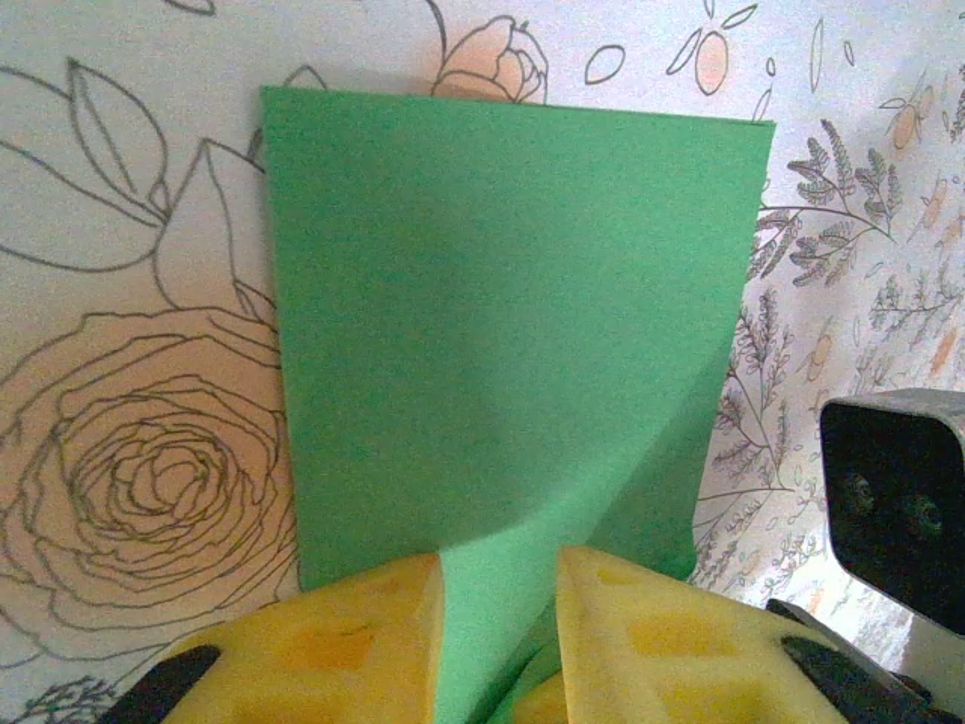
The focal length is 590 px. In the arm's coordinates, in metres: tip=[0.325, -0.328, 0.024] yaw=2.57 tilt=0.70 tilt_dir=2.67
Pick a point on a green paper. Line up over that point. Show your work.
Green paper: at (510, 279)
Going straight down, the gripper lands at: (476, 559)
Offset right in the picture ≈ 0.006 m
Offset up in the picture ≈ 0.047 m
Picture right, in the arm's axes = (cos(yaw), sin(yaw)) = (cos(2.57), sin(2.57)) = (-0.841, 0.541)
Picture up, in the arm's axes = (-sin(yaw), cos(yaw)) = (-0.541, -0.841)
Move = offset right · picture right + offset up · picture up = 0.006 · (-0.841, 0.541) + 0.047 · (-0.541, -0.841) = (-0.030, -0.036) m
Goal = tip + move = (0.325, -0.328) + (-0.030, -0.036) = (0.295, -0.364) m
Length of the move = √((-0.030)² + (-0.036)²) = 0.047 m
Already lined up (within 0.02 m)? 0.047 ≥ 0.02, so no
